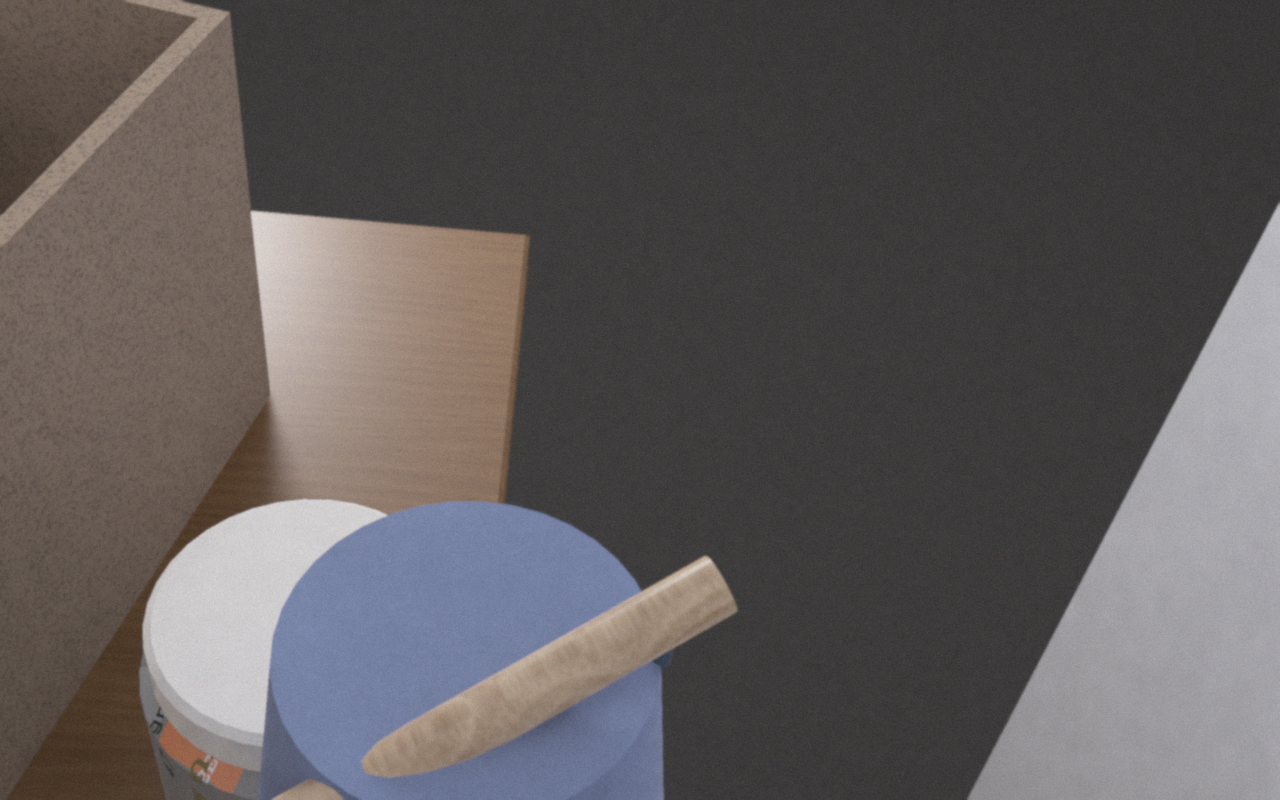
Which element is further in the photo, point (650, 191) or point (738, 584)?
point (650, 191)

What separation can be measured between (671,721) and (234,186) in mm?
990

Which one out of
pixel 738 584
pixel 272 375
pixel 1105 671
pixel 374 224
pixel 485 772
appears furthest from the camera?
pixel 738 584

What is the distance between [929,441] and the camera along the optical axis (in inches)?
66.72

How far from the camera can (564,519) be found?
5.072ft

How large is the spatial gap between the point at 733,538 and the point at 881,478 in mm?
209

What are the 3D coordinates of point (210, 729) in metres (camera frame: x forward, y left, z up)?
(0.314, 0.096, -0.074)

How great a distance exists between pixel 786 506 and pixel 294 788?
142.1 centimetres

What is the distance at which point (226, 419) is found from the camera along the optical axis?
1.724 ft

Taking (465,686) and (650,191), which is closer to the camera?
(465,686)

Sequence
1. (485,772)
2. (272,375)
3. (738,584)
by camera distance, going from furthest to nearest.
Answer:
(738,584) > (272,375) > (485,772)

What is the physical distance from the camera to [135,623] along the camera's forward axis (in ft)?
1.576

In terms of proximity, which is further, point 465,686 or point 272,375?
point 272,375

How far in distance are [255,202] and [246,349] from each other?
4.679 feet

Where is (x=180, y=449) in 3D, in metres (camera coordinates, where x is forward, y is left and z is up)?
(0.492, 0.161, -0.017)

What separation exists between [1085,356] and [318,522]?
64.04 inches

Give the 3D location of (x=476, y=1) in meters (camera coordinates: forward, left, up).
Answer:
(2.322, 0.270, 0.658)

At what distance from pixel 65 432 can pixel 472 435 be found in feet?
0.593

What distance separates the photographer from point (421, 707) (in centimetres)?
19.7

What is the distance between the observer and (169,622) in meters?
0.331

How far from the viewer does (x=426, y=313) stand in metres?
0.608

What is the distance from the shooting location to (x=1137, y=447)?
172.6cm

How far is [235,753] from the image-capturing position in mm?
317
